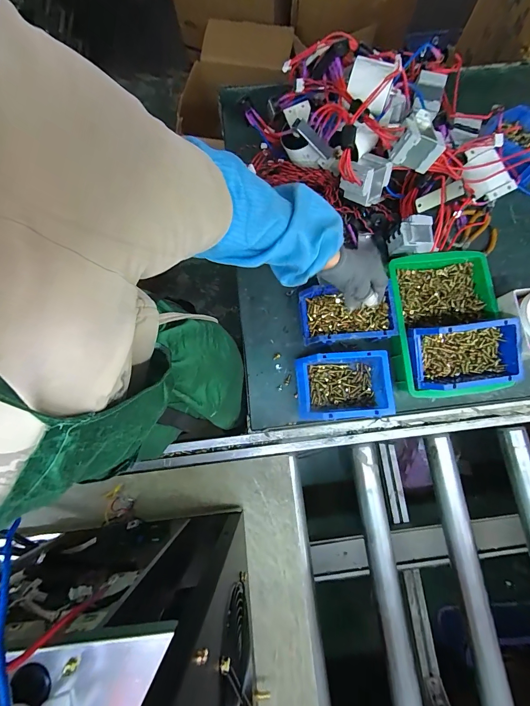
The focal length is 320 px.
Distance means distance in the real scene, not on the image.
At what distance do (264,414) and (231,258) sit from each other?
0.996 ft

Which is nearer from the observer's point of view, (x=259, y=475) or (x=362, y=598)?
(x=259, y=475)

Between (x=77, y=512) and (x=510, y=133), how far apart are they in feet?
3.598

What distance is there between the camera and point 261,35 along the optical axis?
1.196 meters

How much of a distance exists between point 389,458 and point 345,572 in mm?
283

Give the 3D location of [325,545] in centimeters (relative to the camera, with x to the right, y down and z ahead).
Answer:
(14.6, 45.4, 77.6)

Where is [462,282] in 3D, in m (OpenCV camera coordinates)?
(0.368, -0.133, 0.569)

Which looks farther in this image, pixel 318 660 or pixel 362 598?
pixel 362 598

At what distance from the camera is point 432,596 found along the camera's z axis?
45.74 inches

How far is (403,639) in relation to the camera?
1.840 feet

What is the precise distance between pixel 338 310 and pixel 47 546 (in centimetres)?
61.1

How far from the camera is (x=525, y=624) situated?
1.007 m

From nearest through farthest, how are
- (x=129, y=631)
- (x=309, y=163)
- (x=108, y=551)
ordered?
(x=129, y=631), (x=108, y=551), (x=309, y=163)

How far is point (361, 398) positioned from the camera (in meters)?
0.576

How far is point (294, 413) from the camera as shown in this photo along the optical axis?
58.3 centimetres

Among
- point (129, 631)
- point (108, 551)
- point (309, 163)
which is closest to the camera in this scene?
point (129, 631)

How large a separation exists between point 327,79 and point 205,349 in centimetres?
55.4

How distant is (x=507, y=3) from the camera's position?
819 mm

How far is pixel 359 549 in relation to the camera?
0.766 meters

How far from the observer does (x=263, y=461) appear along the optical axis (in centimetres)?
59.6

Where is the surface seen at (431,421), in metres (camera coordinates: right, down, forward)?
(0.316, 0.126, 0.596)

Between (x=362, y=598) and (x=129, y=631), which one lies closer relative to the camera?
(x=129, y=631)

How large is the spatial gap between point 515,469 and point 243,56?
1.697 metres
